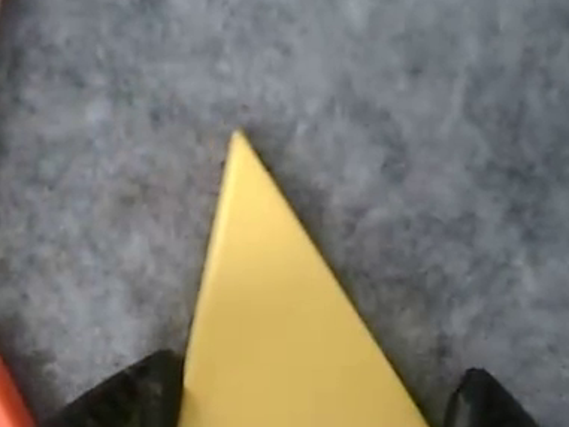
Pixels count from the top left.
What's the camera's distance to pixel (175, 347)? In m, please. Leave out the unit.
0.116
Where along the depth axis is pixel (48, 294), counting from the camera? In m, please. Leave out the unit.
0.112
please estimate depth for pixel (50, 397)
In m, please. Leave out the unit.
0.116
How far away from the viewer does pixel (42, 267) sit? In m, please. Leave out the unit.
0.111
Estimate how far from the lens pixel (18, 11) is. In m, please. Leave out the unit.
0.101
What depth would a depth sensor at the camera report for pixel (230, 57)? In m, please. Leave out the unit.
0.107
